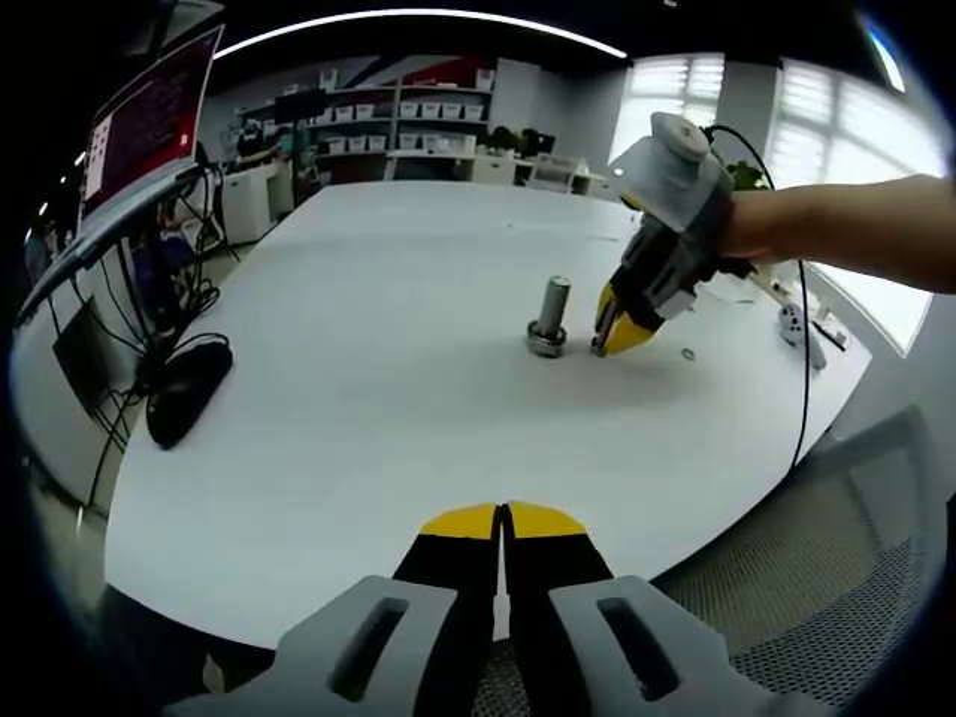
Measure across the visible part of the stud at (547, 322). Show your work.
Actual size ~ 6.7 cm
Endpoints: (544, 356), (551, 278)
Size in pixels = sqrt((551 - 544)**2 + (356 - 278)**2) = 78 px
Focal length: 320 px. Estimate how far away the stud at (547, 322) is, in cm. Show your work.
Depth = focal length * actual size / size in pixels = 320 * 6.7 / 78 = 27.5 cm
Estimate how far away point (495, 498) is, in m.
0.17
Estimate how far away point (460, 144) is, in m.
2.92
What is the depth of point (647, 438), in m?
0.22
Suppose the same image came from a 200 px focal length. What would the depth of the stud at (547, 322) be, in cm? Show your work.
Depth = focal length * actual size / size in pixels = 200 * 6.7 / 78 = 17.2 cm
